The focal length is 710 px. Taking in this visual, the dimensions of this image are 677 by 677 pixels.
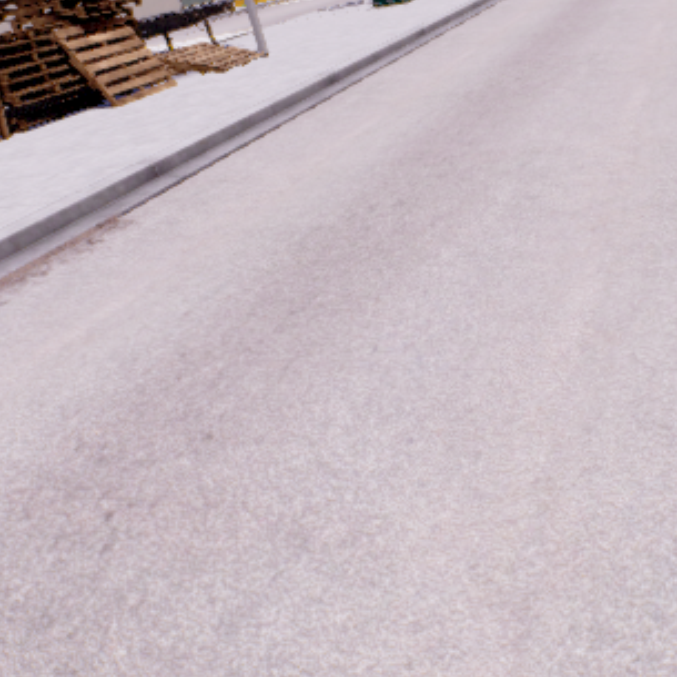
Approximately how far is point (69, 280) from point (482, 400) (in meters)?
4.61

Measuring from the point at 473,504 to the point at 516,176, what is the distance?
4114mm

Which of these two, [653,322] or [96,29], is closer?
[653,322]

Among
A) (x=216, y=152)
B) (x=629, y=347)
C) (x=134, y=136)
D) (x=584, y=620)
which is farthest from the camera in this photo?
(x=134, y=136)

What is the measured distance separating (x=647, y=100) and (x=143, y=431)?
6.45m

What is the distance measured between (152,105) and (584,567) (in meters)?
13.7

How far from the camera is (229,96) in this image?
1318cm

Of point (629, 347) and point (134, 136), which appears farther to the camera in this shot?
point (134, 136)

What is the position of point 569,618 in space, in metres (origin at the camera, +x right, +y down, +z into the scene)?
(0.80, 0.93, 2.52)

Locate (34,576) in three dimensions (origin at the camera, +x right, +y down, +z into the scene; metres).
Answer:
(-1.25, 0.96, 3.60)

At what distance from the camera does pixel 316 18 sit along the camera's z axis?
27.4m

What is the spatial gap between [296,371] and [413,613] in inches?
76.1

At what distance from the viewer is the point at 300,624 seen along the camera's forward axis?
2.89m

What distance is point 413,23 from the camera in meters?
18.1

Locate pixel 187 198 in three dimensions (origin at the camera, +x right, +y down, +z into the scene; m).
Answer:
(-1.69, -1.67, 8.51)

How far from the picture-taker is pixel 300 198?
744 cm

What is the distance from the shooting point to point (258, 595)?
10.1 ft

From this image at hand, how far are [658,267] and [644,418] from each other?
1488mm

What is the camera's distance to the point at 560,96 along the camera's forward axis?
862 centimetres

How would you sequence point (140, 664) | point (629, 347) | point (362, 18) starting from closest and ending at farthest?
point (140, 664), point (629, 347), point (362, 18)

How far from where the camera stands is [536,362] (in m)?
3.79

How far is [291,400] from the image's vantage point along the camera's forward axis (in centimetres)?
419

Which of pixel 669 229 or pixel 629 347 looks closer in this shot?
pixel 629 347
